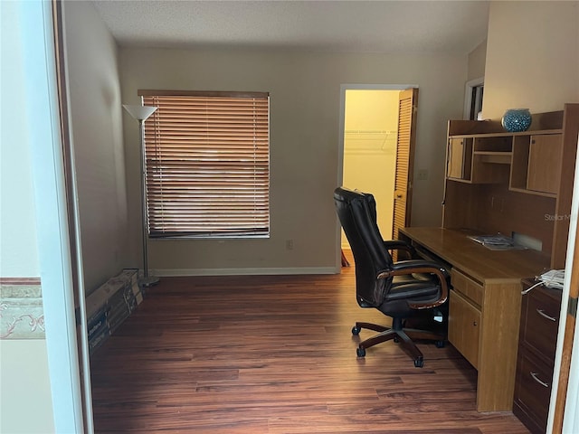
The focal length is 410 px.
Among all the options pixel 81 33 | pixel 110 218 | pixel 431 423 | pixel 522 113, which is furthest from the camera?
pixel 110 218

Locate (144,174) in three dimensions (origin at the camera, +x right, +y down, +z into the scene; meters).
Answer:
(-1.56, -0.46, 4.39)

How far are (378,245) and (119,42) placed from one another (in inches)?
135

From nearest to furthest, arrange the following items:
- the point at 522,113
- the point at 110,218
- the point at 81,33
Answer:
the point at 522,113, the point at 81,33, the point at 110,218

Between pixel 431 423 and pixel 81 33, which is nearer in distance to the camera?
pixel 431 423

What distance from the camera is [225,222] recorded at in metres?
4.70

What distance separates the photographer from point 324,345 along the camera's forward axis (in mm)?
3020

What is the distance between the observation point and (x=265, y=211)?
4715 mm

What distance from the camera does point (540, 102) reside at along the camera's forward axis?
2.71 metres

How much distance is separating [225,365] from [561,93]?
2752 mm

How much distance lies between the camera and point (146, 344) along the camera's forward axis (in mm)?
3043

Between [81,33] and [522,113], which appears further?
[81,33]

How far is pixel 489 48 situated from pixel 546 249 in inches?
70.3

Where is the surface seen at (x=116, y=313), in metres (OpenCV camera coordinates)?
(-1.42, 0.79, 3.36)

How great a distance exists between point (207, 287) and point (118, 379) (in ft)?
5.76

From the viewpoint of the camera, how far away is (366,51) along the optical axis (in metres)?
4.41

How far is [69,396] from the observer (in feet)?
3.73

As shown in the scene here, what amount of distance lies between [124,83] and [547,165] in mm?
3954

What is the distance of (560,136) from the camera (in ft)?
6.95

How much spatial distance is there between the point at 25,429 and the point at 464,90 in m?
4.76

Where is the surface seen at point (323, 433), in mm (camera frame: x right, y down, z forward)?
(172, 1101, 2082)

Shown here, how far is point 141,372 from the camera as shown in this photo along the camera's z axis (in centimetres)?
265

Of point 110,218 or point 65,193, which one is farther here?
point 110,218
